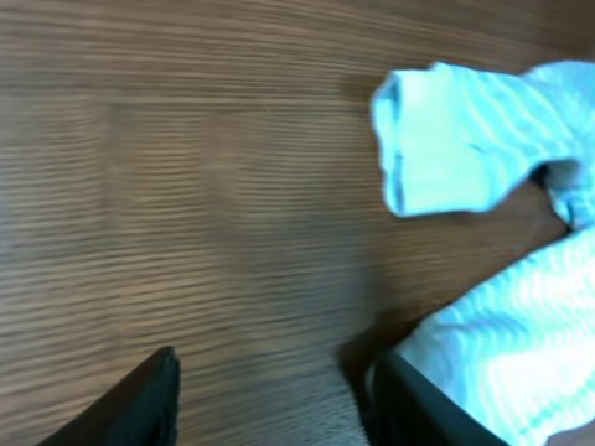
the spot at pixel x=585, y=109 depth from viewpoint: 0.244 metres.
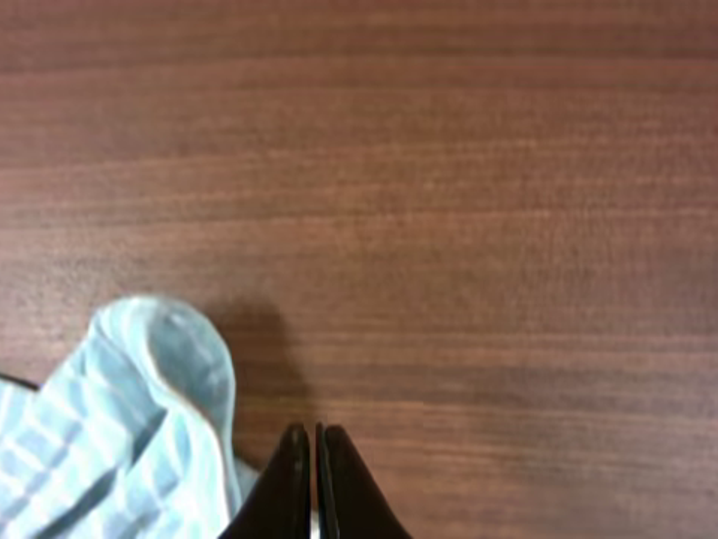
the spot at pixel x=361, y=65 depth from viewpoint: 0.190 metres.
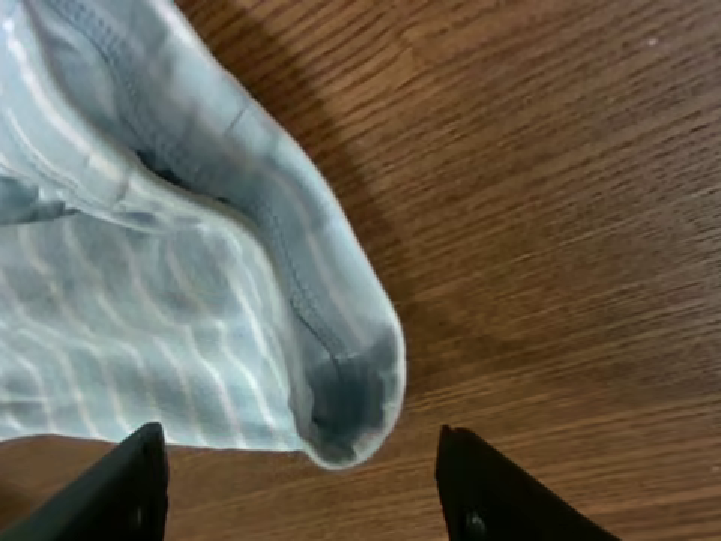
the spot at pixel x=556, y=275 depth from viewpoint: 0.117 metres.
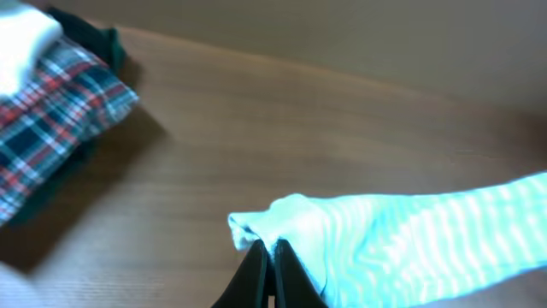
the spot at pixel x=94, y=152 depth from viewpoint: 0.313 metres.
